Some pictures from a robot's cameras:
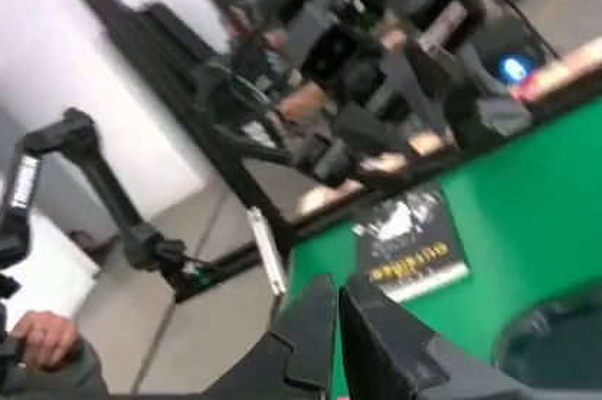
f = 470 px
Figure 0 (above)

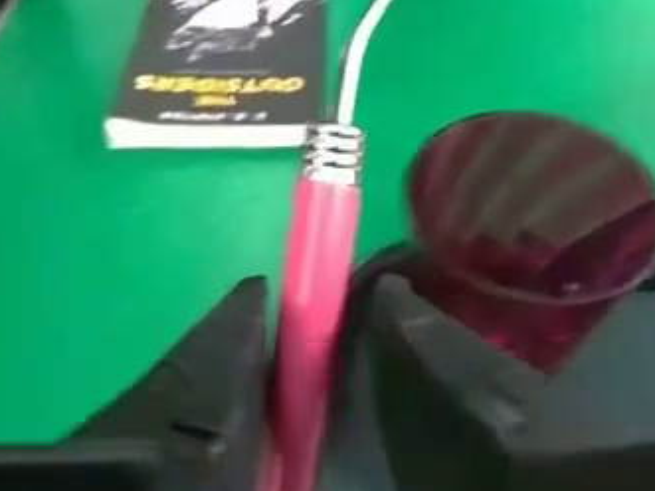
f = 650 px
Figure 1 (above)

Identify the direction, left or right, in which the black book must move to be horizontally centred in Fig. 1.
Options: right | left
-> right
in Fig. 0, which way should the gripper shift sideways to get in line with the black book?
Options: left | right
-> right
